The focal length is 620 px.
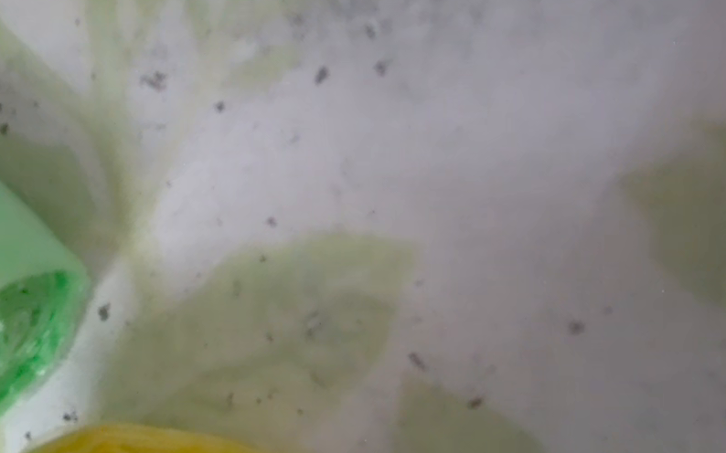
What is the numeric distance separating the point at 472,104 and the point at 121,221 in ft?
0.170

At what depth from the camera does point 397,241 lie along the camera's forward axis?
9.0 cm

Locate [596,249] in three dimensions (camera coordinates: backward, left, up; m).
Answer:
(-0.088, -0.026, -0.004)

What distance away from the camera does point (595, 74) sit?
0.090 metres

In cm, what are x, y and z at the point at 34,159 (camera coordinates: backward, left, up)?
(-9.7, 5.5, 1.2)

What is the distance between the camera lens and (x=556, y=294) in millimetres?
88

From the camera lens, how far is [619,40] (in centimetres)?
9.0

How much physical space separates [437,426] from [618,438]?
2.0 centimetres

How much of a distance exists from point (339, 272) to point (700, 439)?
1.76 inches

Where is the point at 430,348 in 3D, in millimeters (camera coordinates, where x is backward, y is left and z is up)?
(-89, -8, -16)

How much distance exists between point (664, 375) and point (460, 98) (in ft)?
0.129

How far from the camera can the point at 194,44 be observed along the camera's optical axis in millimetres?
95

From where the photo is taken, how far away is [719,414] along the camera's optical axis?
86 mm

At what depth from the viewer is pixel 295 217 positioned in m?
0.092

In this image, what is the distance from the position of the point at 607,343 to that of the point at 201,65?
6.4 cm

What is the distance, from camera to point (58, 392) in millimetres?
93

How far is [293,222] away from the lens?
0.301 ft

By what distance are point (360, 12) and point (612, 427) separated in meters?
0.059
